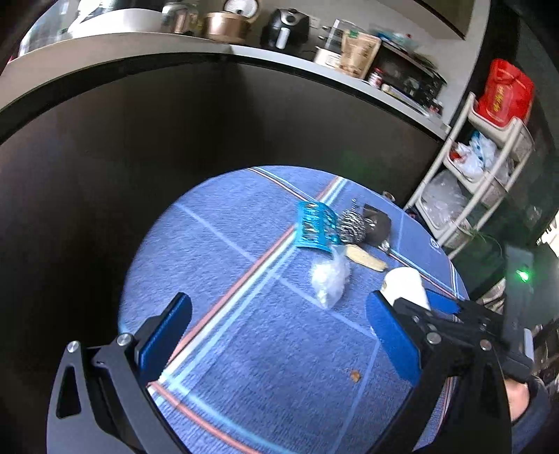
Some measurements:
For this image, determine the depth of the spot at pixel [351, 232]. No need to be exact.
Approximately 28 centimeters.
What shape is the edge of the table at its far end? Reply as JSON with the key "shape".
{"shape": "rounded"}
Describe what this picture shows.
A gripper with blue-padded jaws is in front of a table with a striped blue cover and a few small items on it, with a curved counter full of kitchenware behind.
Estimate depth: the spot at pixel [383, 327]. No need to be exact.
Approximately 9 centimeters.
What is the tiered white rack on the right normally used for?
Storing household items
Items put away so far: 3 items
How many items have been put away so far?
So far, 3 items have been put away.
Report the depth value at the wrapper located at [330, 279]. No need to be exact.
Approximately 21 centimeters.
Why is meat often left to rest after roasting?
To keep it juicy
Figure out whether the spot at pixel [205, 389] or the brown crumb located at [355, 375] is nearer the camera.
The spot at pixel [205, 389].
